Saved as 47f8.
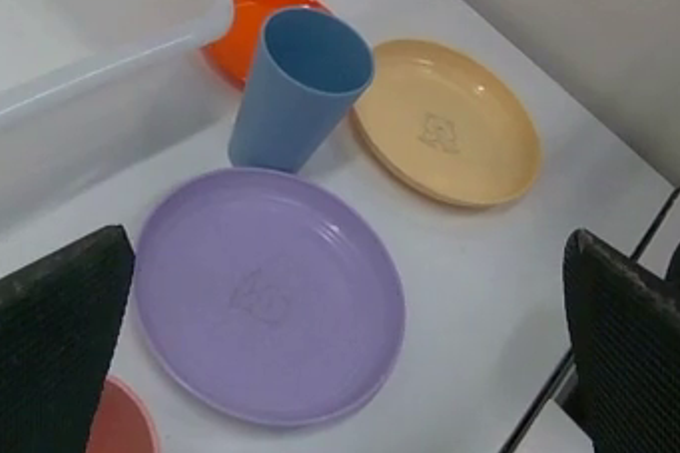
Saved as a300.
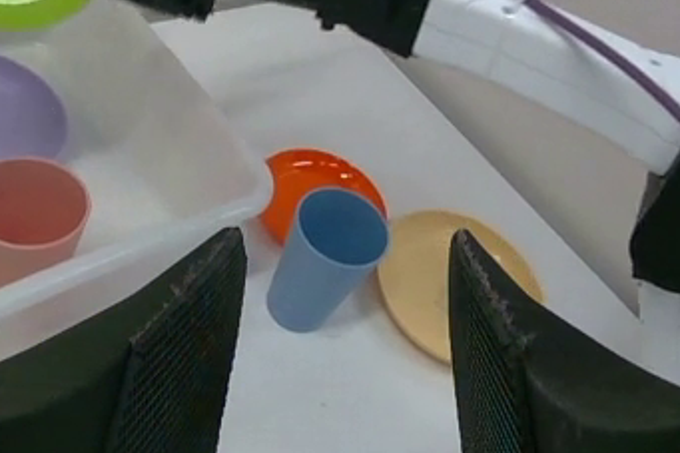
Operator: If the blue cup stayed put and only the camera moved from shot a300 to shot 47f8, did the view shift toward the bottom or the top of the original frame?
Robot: the bottom
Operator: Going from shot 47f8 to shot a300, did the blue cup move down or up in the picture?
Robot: down
